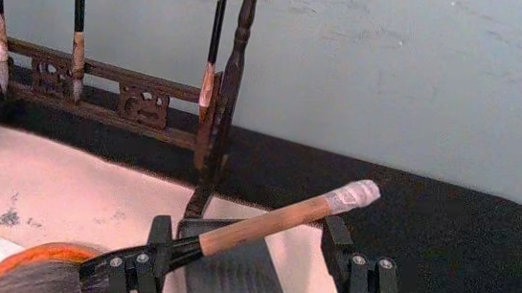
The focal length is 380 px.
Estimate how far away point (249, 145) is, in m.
0.473
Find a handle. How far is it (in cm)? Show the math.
Location: (361, 193)
Edge pixels: (201, 244), (378, 188)
Size in the image = sqrt((378 - 201)^2 + (244 - 188)^2) = 186 px
True size ≈ 11.3 cm
Depth = focal length * true size / size in the image = 380 * 11.3 / 186 = 23.1 cm
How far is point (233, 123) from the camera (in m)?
0.519
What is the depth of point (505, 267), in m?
0.351
